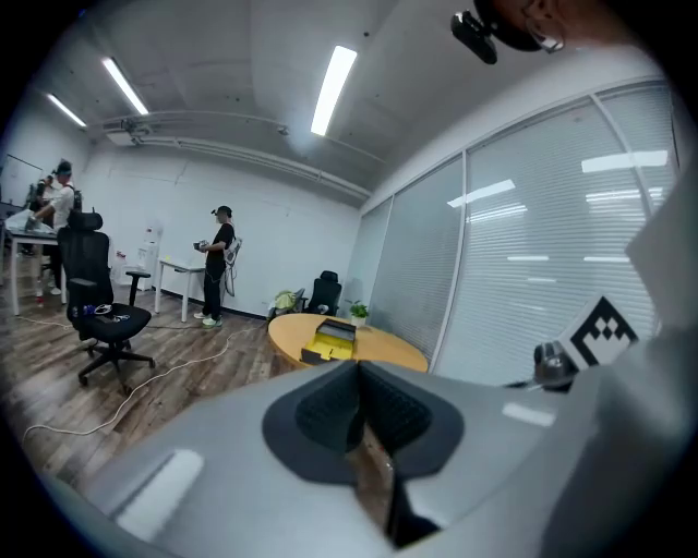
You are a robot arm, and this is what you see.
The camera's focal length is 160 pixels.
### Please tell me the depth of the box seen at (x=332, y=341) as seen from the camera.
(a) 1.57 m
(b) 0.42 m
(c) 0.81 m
c

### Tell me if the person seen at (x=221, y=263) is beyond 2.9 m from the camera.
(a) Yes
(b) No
b

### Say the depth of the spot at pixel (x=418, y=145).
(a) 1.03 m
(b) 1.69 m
b

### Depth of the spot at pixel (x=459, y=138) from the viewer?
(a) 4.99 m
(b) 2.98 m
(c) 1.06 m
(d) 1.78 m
c

